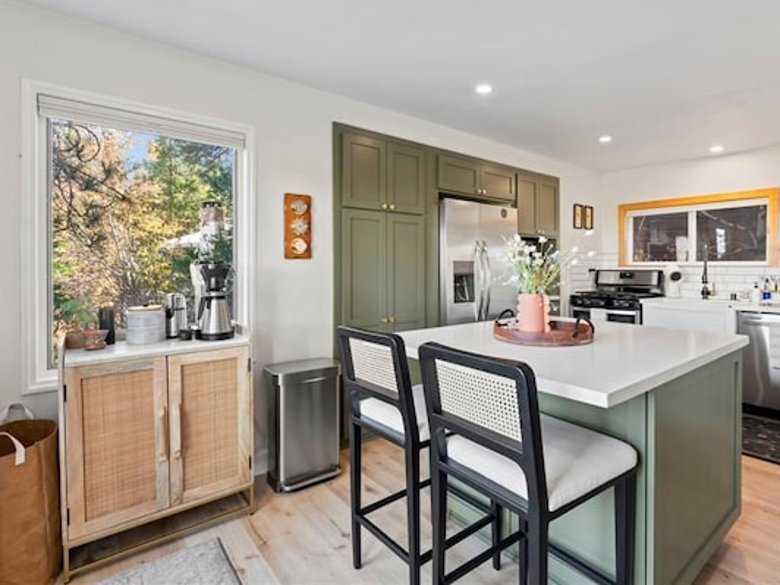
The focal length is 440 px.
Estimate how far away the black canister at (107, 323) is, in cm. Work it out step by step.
Opposite edges: (106, 306), (107, 344)
Physical size: about 18.6 cm
Apparent size = sqrt((107 - 106)^2 + (344 - 306)^2) = 38 px
Distance = focal length * physical size / apparent size = 440 * 18.6 / 38 = 215.4 cm
